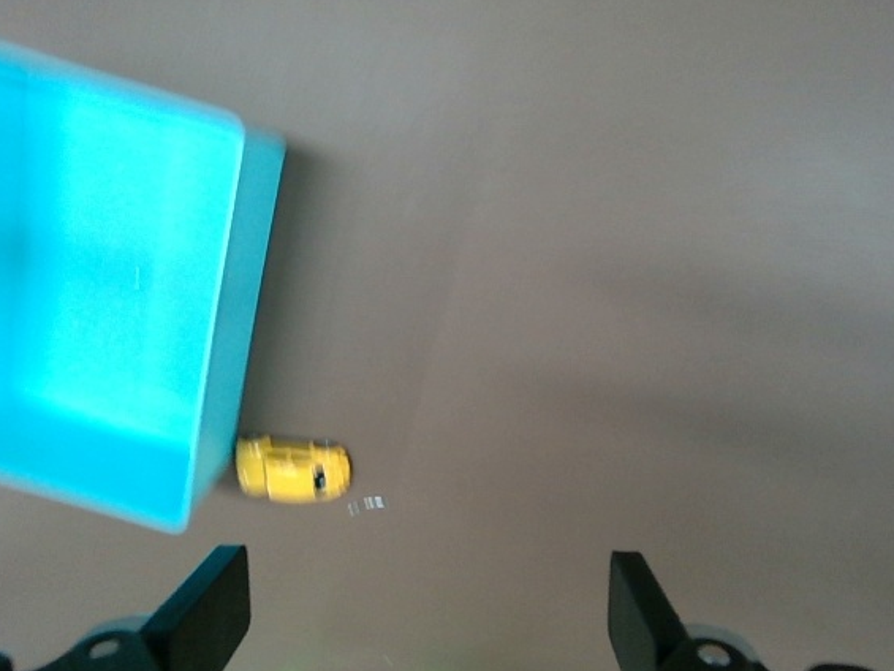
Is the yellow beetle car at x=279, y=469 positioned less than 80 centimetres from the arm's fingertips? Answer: Yep.
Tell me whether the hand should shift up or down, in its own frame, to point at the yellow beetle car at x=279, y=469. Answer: Down.
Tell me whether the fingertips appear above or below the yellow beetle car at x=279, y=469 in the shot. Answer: Below.
